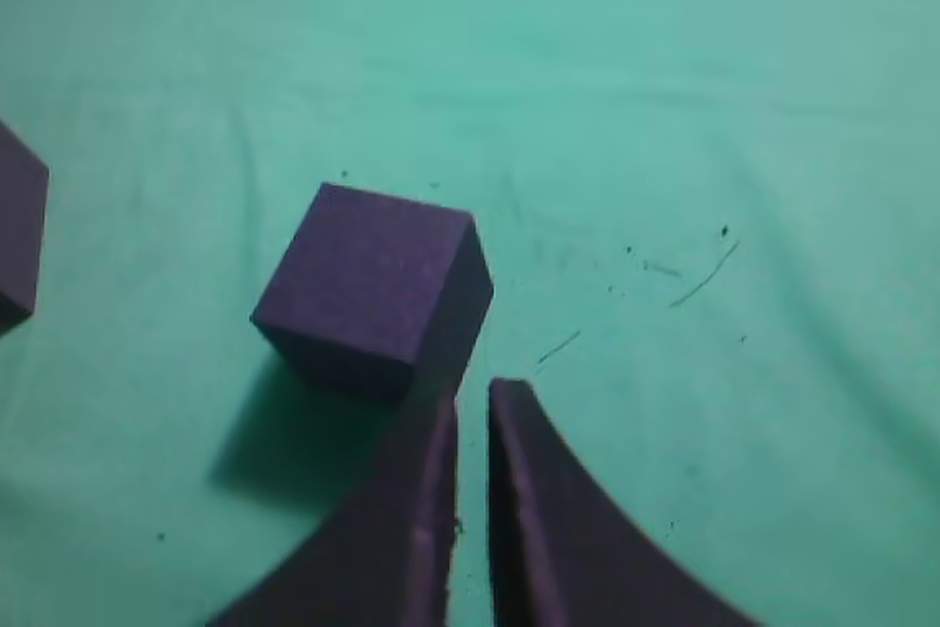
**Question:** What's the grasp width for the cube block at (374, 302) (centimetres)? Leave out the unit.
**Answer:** 7.3

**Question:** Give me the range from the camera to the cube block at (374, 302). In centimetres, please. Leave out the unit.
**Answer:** 24.2

